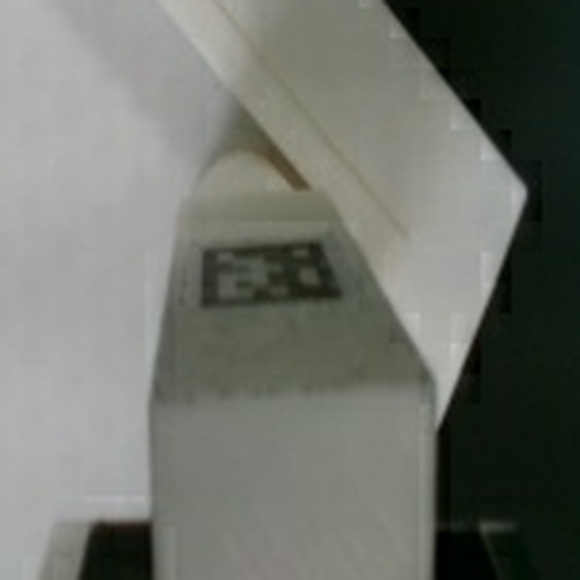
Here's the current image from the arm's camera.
farther target (the point at (536, 116), the point at (345, 513)):
The point at (536, 116).
est. distance the point at (536, 116) to the point at (207, 562):
13 centimeters.
distance from the point at (497, 467) to the point at (547, 360):
2 centimeters.
farther target (the point at (89, 444), the point at (207, 562)):
The point at (89, 444).
the point at (444, 242) z distance from camera:
14 centimeters.
viewer distance to the point at (547, 360):
18 centimeters.
depth reading for the point at (497, 467):
18 centimeters.
real distance the point at (345, 513) to the point at (89, 444):
11 centimeters.
